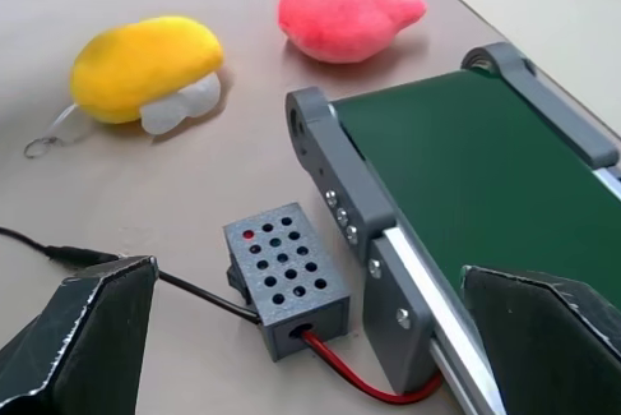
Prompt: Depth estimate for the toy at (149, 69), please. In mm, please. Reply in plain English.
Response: The distance from the camera to the toy at (149, 69) is 316 mm.

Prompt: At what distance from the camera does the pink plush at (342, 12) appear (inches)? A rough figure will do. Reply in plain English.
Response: The pink plush at (342, 12) is at a depth of 13 in.

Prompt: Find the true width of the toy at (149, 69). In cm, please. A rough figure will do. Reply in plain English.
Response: The width across the toy at (149, 69) works out to 9 cm.

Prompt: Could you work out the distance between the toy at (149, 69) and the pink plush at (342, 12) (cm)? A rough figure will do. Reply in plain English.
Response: The estimated distance from the pink plush at (342, 12) to the toy at (149, 69) is 13 cm.

